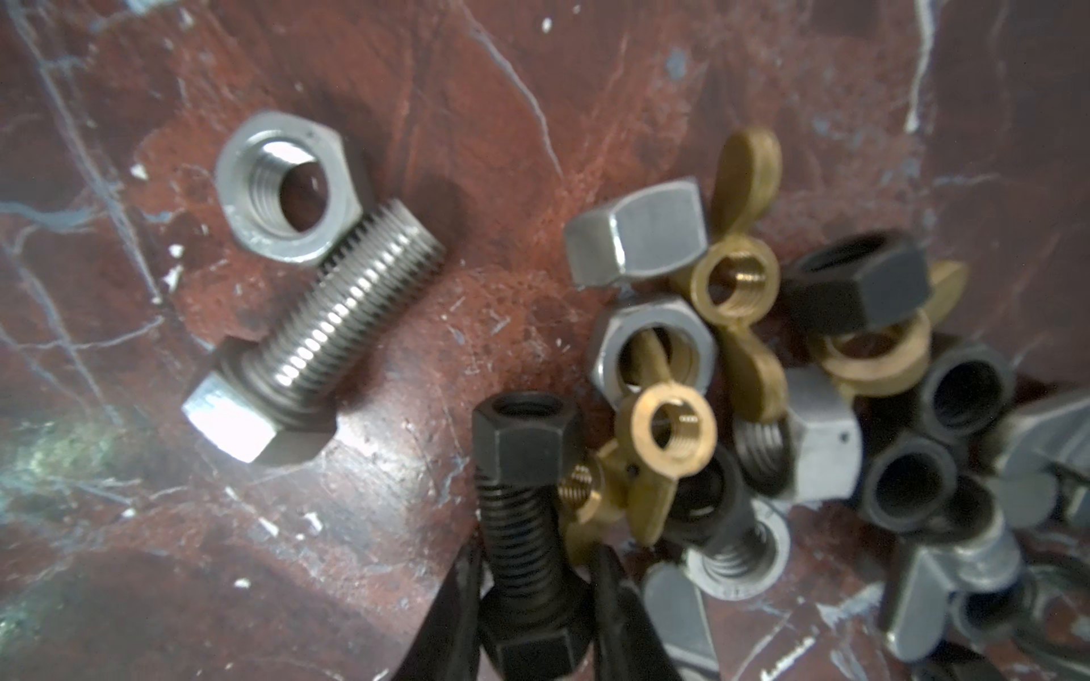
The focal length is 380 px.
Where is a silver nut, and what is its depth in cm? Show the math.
Position in the image: (637, 237)
Edges: (566, 251), (704, 220)
Size in the image = √((704 - 566)² + (251 - 220)²) = 141 px
True size ≈ 2.3 cm
Depth = focal length × true size / size in the image = 380 × 2.3 / 141 = 6.2 cm
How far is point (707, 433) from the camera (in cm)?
6.6
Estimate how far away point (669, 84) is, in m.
0.078
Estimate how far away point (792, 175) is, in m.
0.082
